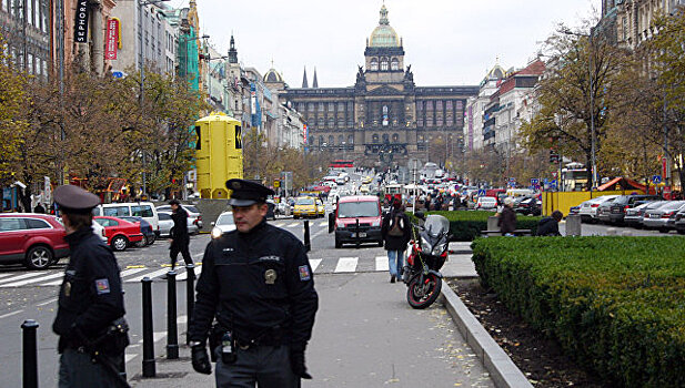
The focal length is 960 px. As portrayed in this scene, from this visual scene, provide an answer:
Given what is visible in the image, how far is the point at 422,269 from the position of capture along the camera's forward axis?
49.0 ft

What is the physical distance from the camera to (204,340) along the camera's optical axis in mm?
5750

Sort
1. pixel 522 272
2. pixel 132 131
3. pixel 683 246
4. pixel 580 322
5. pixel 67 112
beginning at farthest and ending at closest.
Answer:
pixel 132 131, pixel 67 112, pixel 683 246, pixel 522 272, pixel 580 322

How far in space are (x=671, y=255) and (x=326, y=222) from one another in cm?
4659

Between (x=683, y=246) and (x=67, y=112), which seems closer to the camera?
(x=683, y=246)

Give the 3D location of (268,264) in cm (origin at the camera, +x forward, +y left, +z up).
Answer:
(570, 44, -42)

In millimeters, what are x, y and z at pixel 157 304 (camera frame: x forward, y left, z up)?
(16297, 3148, -1876)

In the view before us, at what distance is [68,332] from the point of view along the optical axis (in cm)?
577

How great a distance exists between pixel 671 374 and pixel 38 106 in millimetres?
35413

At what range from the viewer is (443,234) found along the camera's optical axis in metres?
15.1

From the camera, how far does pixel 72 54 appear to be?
195 feet

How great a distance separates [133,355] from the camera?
36.7 feet

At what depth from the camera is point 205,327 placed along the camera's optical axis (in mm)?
5781

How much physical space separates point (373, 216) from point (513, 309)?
20687mm

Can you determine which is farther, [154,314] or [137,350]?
[154,314]

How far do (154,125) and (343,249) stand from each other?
24.9 metres

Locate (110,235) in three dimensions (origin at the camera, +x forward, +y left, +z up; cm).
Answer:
(3328, 805, -144)

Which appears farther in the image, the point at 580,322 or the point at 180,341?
the point at 180,341

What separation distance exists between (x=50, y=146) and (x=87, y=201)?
34611 mm

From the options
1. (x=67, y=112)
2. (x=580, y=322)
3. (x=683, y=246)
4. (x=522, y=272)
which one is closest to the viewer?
(x=580, y=322)

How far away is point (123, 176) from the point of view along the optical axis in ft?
164

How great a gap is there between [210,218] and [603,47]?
85.4 feet

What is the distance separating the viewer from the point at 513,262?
11.7 m
